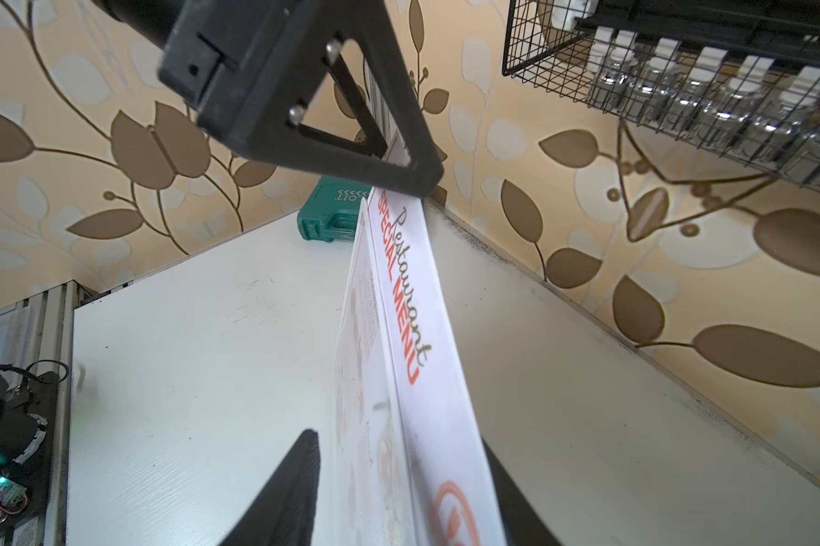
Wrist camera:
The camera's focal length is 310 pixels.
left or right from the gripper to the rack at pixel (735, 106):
right
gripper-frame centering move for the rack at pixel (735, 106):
right: 8.0in, then up: 3.4in
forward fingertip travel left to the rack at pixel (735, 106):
5.5in
